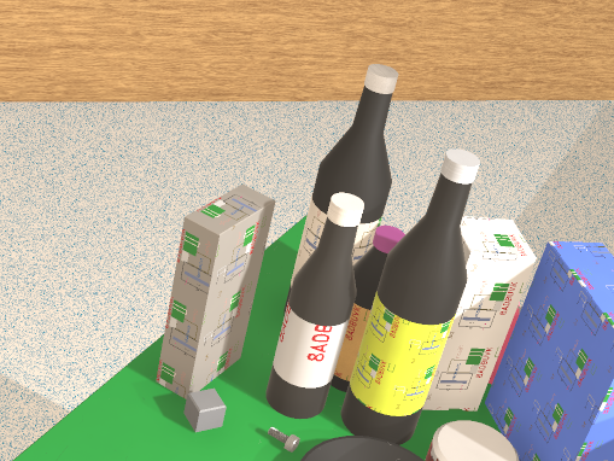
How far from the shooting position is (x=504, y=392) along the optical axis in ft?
3.513

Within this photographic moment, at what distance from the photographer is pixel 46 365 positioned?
241.5 cm

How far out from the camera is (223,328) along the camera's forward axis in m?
1.021

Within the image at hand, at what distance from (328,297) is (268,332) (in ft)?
0.641

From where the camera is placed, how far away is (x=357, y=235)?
107.9 cm

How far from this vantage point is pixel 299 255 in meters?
1.124

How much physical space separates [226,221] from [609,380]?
36.1 cm

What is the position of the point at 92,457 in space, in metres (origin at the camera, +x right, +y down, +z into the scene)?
(-0.187, 0.198, 0.936)

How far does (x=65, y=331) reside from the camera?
252.7 cm

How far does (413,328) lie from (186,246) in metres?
0.215

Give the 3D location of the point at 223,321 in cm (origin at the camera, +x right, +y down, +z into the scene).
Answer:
(-7.9, 8.6, 101.3)

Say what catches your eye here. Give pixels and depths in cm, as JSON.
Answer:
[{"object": "box", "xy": [481, 311], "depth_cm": 102.1}, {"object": "bottle", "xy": [316, 316], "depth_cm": 96.7}, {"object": "cube", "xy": [204, 409], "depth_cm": 97.6}]

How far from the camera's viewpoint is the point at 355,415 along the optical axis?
3.347 feet

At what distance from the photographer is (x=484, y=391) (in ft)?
3.553
